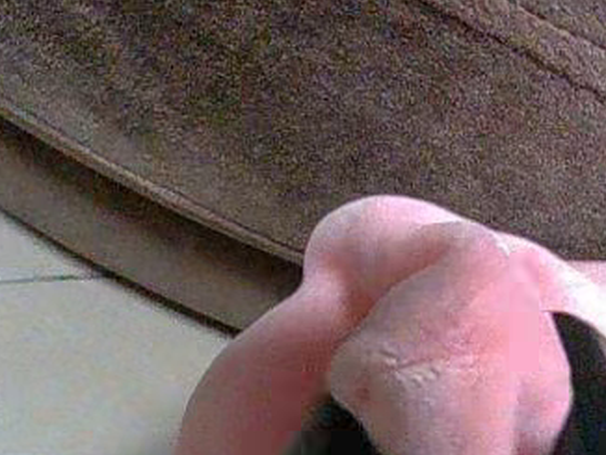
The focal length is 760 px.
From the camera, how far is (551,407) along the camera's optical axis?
0.064m

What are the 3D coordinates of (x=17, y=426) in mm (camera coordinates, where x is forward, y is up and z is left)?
(373, -94, 133)

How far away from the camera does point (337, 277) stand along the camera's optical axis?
10.6 cm

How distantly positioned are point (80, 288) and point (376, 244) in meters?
0.324

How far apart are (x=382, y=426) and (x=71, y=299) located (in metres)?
0.359

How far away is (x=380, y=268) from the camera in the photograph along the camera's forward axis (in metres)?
0.098

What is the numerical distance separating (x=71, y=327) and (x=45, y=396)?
3.6 centimetres

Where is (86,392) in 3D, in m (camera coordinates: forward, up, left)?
(0.384, -0.081, 0.105)

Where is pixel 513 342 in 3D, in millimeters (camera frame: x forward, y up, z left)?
(65, -10, -18)

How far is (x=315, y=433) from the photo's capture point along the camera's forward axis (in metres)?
0.066

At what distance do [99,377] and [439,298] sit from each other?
34.6 centimetres

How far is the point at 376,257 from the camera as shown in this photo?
101 mm

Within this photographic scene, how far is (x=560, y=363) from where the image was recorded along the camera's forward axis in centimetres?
6.7

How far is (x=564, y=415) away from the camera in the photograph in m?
0.065

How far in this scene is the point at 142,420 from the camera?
385 millimetres

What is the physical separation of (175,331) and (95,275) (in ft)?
0.163

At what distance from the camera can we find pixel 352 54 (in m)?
0.179
